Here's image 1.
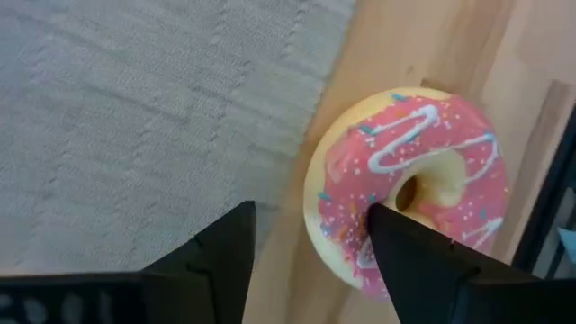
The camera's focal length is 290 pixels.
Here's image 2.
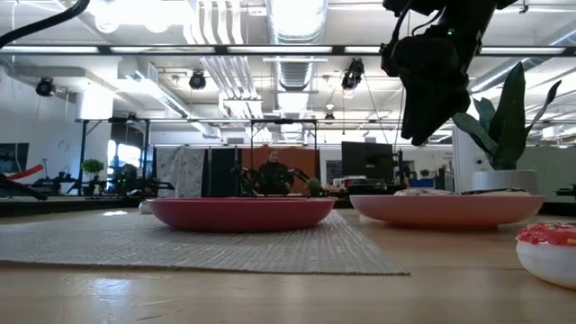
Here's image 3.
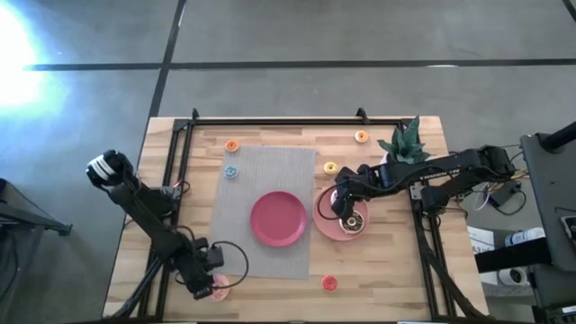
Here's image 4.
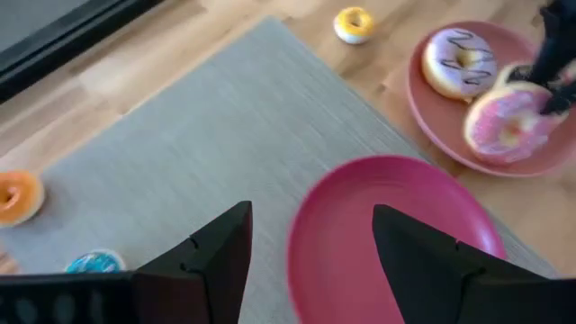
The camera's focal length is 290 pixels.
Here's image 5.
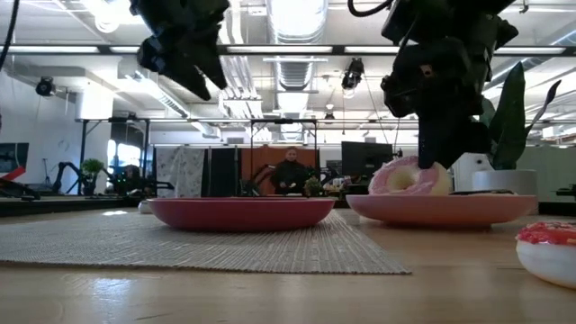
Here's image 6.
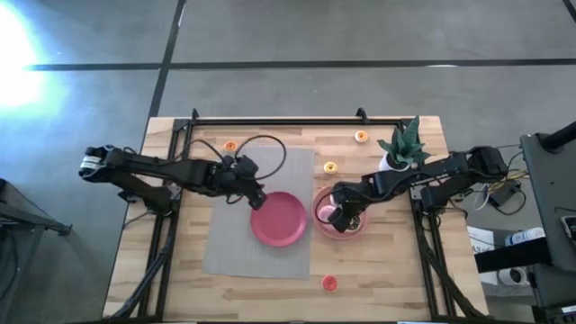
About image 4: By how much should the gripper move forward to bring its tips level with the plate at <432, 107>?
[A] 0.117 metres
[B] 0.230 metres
[B]
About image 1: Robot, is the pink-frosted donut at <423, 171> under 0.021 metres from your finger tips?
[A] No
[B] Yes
[A]
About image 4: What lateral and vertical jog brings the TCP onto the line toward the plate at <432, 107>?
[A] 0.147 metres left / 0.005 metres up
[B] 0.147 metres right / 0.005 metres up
[B]
